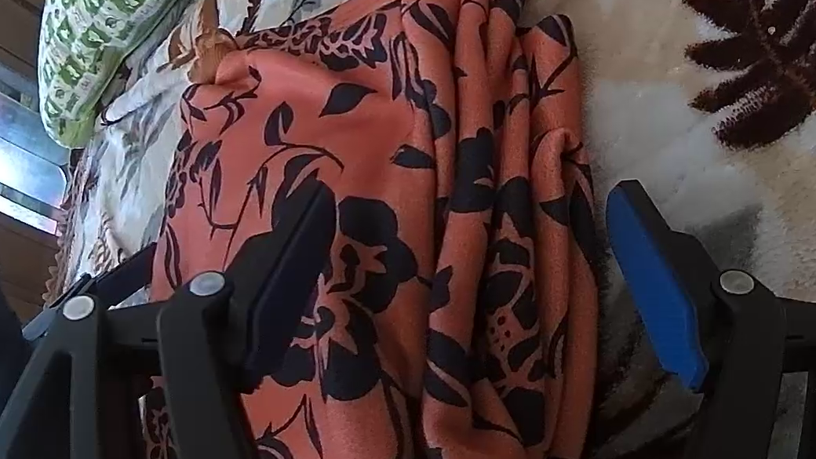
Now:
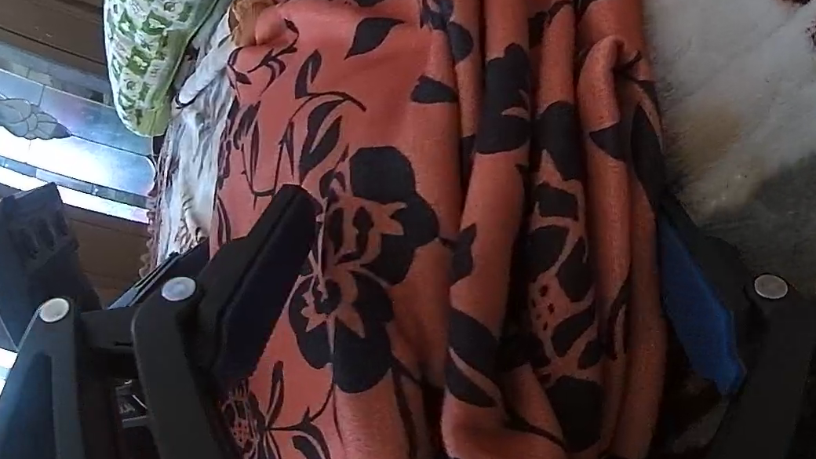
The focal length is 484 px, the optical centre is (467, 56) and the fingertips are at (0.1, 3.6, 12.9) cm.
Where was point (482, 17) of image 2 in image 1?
[458, 102]
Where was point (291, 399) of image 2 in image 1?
[255, 417]
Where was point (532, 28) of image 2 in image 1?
[495, 114]
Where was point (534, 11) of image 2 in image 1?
[496, 99]
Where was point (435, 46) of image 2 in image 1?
[418, 122]
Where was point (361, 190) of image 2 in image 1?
[349, 231]
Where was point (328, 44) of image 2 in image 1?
[298, 99]
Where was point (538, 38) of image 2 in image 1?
[500, 123]
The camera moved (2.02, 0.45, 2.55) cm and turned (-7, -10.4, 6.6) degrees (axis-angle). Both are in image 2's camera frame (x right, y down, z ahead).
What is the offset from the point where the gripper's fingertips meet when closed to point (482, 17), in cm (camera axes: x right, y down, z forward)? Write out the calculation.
Match in image 1: (458, 102)
Lens distortion: small
Without the rotation = (458, 102) rotated by (7, 10.4, -6.6) degrees = (548, 39)
Shift in x = 548 - 482 = 66 px
Pixels from centre = 548 - 467 = 81 px
Depth = (focal length * move right - pixels from centre * move ahead) / shift = (484 * 2.02 - 81 * 2.55) / 66 = (977.68 - 206.55) / 66 = 771.13 / 66 = 11.7 cm
Right of the camera = (x - centre x) * depth / focal length = (482 - 467) * 11.7 / 484 = 0.4 cm
Down from the camera = (y - centre y) * depth / focal length = (17 - 56) * 11.7 / 484 = -0.9 cm
Offset = (right, down, depth) - fingertips = (0.4, -0.9, 11.7) - (0.1, 3.6, 12.9) = (0.3, -4.5, -1.2) cm
Would closing now pinch that exact spot? no
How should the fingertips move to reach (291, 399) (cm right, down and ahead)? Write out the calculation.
Match in image 1: (255, 417)
Lens distortion: noticeable, but triangulation still works here
Without the rotation = (255, 417) rotated by (7, 10.4, -6.6) degrees = (398, 332)
Shift in x = 398 - 291 = 107 px
Pixels from centre = 398 - 467 = -69 px
Depth = (focal length * move right - pixels from centre * move ahead) / shift = (484 * 2.02 - (-69) * 2.55) / 107 = (977.68 - (-175.95)) / 107 = 1153.63 / 107 = 10.8 cm
Right of the camera ~ -5.1 cm
Down from the camera ~ 10.1 cm
Offset = (right, down, depth) - fingertips = (-5.1, 10.1, 10.8) - (0.1, 3.6, 12.9) = (-5.2, 6.5, -2.1) cm
Would closing now pinch that exact spot? no
